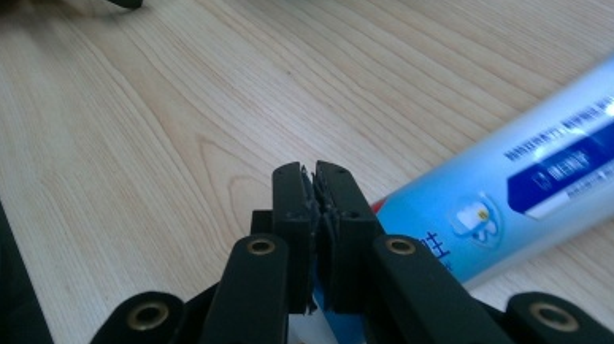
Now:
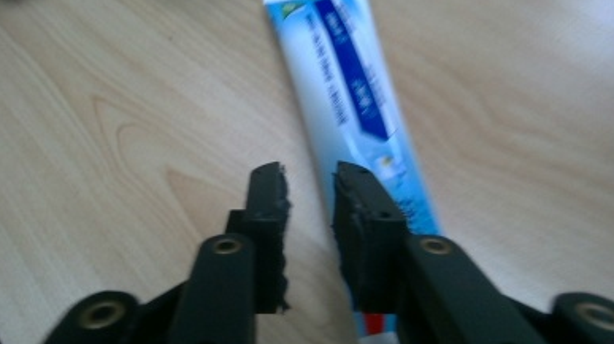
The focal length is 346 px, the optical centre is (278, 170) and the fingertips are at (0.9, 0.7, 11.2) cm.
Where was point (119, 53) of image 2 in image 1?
[229, 86]
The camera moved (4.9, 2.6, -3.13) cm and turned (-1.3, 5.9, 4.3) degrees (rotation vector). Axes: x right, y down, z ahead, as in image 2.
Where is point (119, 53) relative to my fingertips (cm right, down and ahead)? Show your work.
In image 1: (229, 86)
Lens distortion: small
With the camera's turn undone = (229, 86) rotated by (1.3, -5.9, -4.3) degrees = (185, 81)
Disparity in x = 185 - 119 = 66 px
Pixels from centre = 185 - 278 = -93 px
Depth = (focal length * move right - pixels from centre * move ahead) / disparity = (346 * 4.9 - (-93) * (-3.13)) / 66 = (1695.4 - 291.09) / 66 = 1404.31 / 66 = 21.3 cm
Right of the camera = (x - centre x) * depth / focal length = (119 - 278) * 21.3 / 346 = -9.8 cm
Down from the camera = (y - centre y) * depth / focal length = (53 - 170) * 21.3 / 346 = -7.2 cm
From the fingertips = (right, down, depth) - fingertips = (-9.8, -7.2, 21.3) - (0.9, 0.7, 11.2) = (-10.7, -7.9, 10.1) cm
Between the fingers? no
